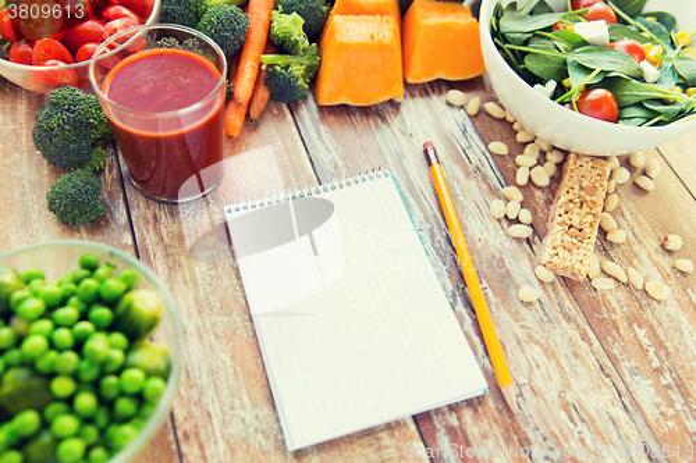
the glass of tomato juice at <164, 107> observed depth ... 413 mm
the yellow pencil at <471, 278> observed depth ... 443 mm
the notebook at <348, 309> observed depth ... 426 mm
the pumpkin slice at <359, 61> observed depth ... 506 mm
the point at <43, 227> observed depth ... 439 mm
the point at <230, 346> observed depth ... 415 mm
